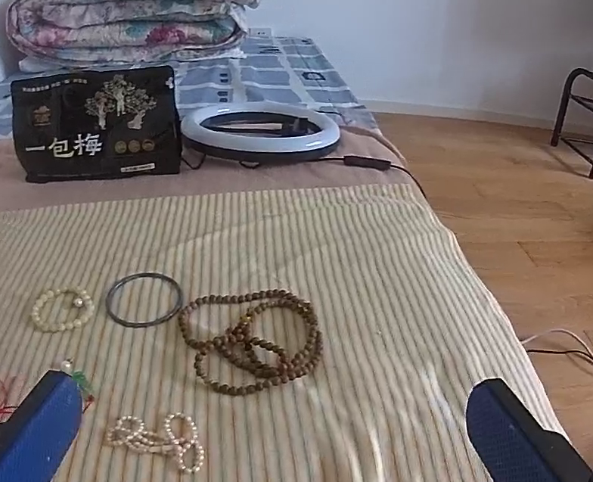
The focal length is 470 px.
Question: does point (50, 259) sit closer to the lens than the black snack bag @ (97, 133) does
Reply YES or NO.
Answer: YES

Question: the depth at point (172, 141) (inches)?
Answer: Roughly 23.4 inches.

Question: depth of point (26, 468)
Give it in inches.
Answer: 2.8 inches from the camera.

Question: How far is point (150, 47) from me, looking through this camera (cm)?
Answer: 122.2 centimeters.

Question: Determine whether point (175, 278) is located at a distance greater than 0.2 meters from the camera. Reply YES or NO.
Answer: YES

